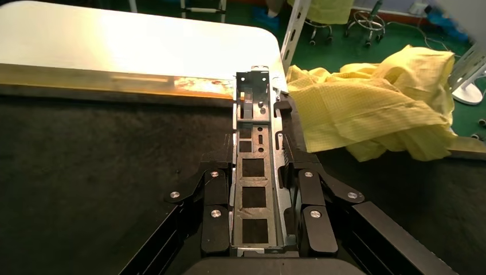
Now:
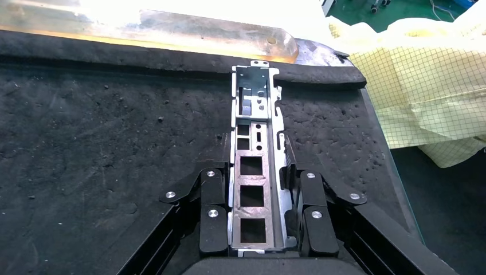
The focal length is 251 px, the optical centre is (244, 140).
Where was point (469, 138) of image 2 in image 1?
[367, 140]
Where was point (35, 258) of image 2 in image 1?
[133, 179]
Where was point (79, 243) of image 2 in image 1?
[148, 176]
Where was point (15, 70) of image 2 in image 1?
[118, 108]
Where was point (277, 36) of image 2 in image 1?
hidden
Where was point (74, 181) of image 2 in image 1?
[145, 153]
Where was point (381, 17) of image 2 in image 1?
[376, 50]
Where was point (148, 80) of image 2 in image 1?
[175, 111]
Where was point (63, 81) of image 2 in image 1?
[138, 112]
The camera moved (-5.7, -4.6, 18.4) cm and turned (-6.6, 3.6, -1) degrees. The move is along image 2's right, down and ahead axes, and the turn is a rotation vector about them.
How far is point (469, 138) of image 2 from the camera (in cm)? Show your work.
Same point in image 1: (367, 140)
Lens distortion: small
Without the rotation = (367, 140) rotated by (6.6, -3.6, 1) degrees = (349, 113)
Disparity in x = 349 − 469 = -120 px
Pixels from centre = 349 − 244 = 105 px
Depth = (focal length × move right − pixels from centre × move ahead) / disparity = (251 × (-5.7) − 105 × 18.4) / (-120) = (-1430.7 − 1932) / (-120) = -3362.7 / (-120) = 28.0 cm
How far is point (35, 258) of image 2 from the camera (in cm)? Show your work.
Same point in image 1: (133, 179)
Lens distortion: small
Without the rotation = (133, 179) rotated by (6.6, -3.6, 1) degrees = (114, 148)
Disparity in y = 148 − 258 = -110 px
Pixels from centre = 148 − 140 = 8 px
Depth = (focal length × move down − pixels from centre × move ahead) / disparity = (251 × (-4.6) − 8 × 18.4) / (-110) = (-1154.6 − 147.2) / (-110) = -1301.8 / (-110) = 11.8 cm
